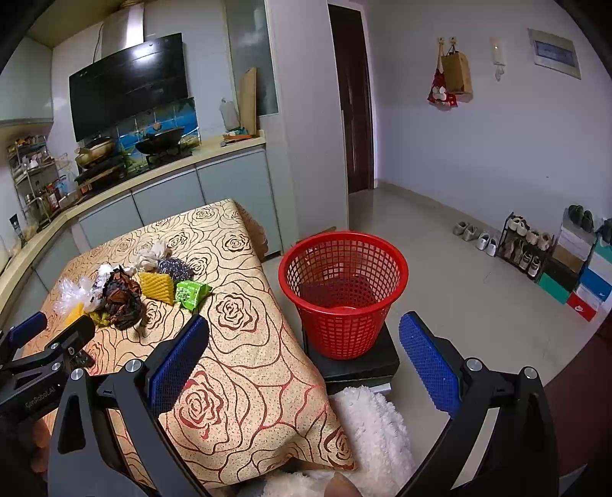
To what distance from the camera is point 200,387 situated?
0.684ft

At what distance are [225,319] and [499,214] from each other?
6.375 ft

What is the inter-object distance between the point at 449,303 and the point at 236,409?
3.948 ft

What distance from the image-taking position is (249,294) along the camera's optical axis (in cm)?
32.9

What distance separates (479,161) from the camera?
1.32 m

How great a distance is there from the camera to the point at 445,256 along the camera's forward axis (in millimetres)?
1363

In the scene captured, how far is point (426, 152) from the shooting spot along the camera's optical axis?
1751 mm

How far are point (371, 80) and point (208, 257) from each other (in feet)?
7.80

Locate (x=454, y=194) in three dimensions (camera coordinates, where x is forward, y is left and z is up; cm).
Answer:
(167.1, -128.7, 48.1)

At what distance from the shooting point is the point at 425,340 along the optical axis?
0.08m

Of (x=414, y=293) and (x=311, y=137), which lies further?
(x=414, y=293)

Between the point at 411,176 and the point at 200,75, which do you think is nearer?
the point at 200,75

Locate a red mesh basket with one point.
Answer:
(342, 291)

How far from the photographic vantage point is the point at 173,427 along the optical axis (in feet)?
0.54

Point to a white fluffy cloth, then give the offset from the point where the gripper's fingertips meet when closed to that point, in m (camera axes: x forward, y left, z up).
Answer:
(373, 424), offset (0.114, -0.092, -0.198)

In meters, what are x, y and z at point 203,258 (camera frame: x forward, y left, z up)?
(0.423, 0.193, -0.014)

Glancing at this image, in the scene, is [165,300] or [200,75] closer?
[165,300]

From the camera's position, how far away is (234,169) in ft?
3.76

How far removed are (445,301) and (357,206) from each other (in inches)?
49.33
